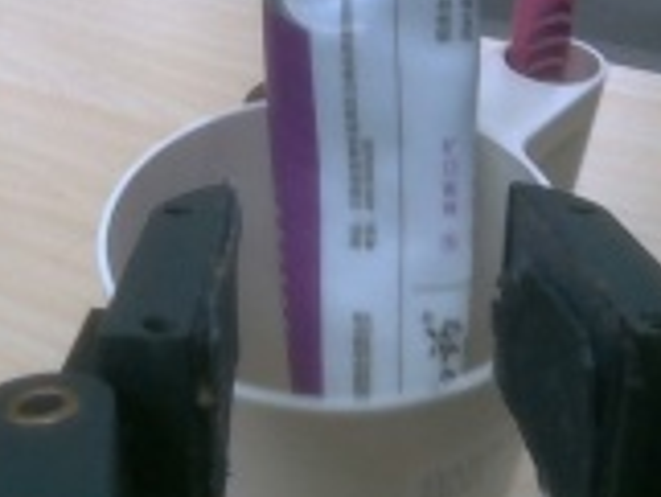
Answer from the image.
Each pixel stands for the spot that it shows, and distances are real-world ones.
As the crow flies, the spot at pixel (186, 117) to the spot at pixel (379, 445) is 9.3 in.
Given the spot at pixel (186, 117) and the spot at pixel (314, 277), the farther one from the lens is the spot at pixel (186, 117).
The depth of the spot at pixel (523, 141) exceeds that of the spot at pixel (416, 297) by 1.6 in.
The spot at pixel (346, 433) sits 4.6 in from the camera.
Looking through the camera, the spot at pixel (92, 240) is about 11.1 in away.
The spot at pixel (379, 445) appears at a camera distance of 4.7 in.
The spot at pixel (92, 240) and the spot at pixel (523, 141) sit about 6.5 in from each other.
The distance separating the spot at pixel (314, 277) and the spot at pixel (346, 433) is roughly 0.8 in.
